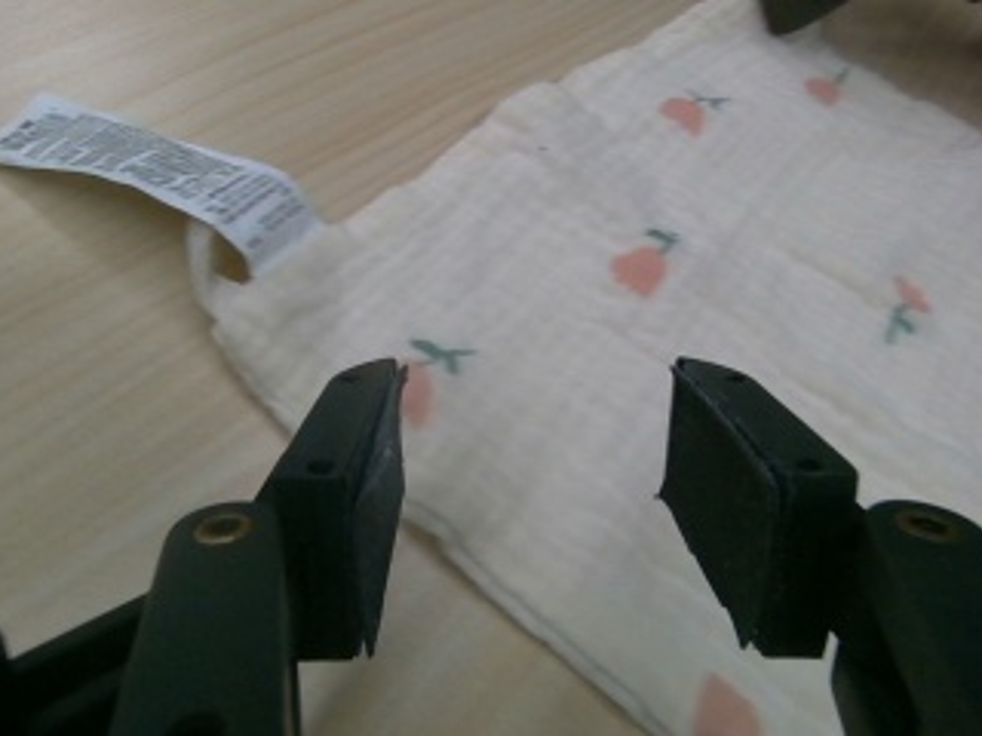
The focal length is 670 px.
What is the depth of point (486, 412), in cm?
16.3
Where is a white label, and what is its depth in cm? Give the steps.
Pixel: (234, 191)
Edge pixels: (16, 120), (301, 235)
Apparent size = sqrt((301 - 16)**2 + (235 - 120)**2) = 307 px
Physical size ~ 8.3 cm
Distance = focal length * physical size / apparent size = 670 * 8.3 / 307 = 18.1 cm
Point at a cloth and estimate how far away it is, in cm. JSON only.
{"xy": [710, 203], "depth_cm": 21.7}
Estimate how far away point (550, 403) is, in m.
0.17
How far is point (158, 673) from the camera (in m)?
0.05
